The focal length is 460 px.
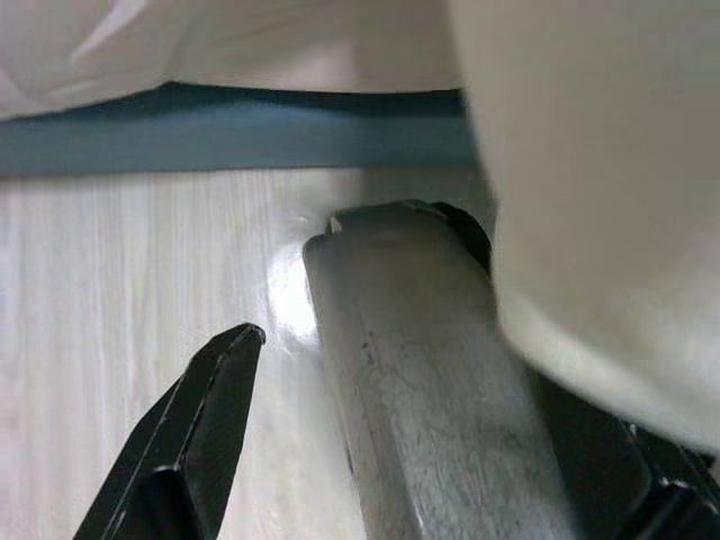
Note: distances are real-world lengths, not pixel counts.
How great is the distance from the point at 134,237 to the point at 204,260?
8.5 cm

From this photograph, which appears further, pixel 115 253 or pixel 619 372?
pixel 115 253

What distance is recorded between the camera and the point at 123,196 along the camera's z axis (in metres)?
0.53

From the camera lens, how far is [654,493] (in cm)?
6.7

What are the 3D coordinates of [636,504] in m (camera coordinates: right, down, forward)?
(0.042, 0.036, 0.069)

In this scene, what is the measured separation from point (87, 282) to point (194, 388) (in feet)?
1.70

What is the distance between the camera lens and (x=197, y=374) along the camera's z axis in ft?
0.28

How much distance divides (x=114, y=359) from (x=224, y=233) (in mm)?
187

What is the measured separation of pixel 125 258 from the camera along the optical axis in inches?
20.39

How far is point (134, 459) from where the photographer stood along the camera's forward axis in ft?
0.23

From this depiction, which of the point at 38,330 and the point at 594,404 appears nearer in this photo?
the point at 594,404

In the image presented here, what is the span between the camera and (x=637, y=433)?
7.1cm

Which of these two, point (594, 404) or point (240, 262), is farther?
point (240, 262)

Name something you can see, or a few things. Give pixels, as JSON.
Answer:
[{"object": "silver tube", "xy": [429, 383]}]

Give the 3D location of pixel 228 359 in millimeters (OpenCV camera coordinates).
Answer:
(-27, 18, 92)

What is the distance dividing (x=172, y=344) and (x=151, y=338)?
0.03 metres

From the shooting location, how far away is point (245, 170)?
521mm

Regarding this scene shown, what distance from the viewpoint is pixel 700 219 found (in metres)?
0.08
